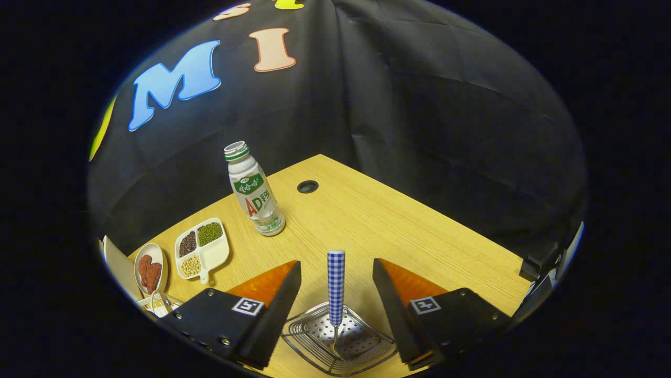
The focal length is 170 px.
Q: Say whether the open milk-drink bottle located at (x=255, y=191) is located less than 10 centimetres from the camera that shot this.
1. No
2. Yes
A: 1.
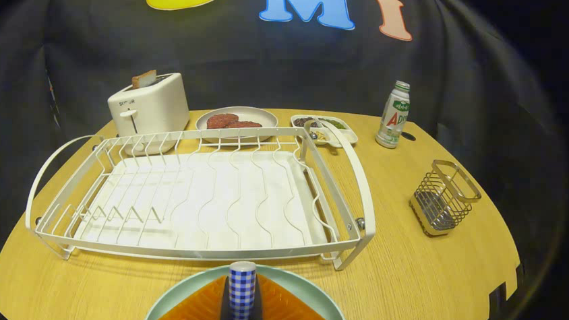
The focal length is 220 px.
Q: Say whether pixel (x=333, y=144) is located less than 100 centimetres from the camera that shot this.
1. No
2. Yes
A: 2.
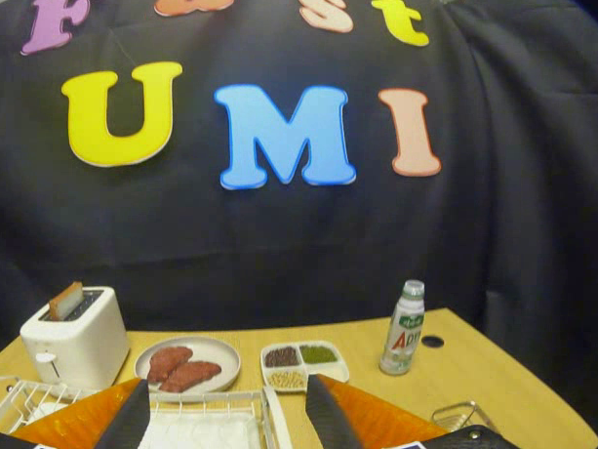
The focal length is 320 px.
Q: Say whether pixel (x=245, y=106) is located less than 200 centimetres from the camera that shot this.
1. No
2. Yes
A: 2.
